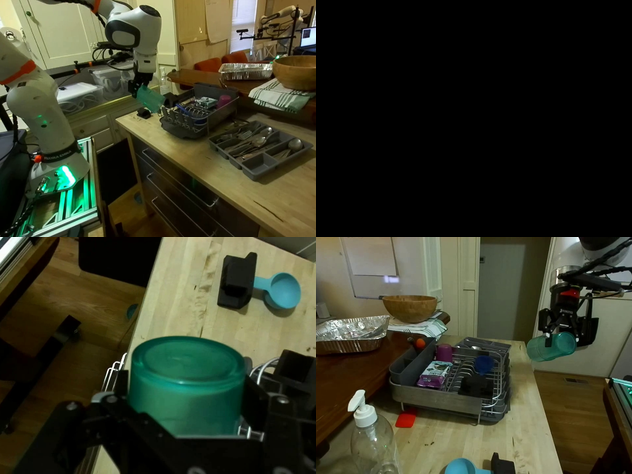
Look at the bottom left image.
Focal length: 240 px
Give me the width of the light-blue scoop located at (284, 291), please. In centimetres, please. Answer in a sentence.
Side to side, the width of the light-blue scoop located at (284, 291) is about 7.6 centimetres.

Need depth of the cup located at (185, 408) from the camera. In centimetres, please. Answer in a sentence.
The cup located at (185, 408) sits 13.2 centimetres from the camera.

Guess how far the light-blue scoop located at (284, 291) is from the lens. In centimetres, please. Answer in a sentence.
Measured from the camera, the light-blue scoop located at (284, 291) is 47.4 centimetres away.

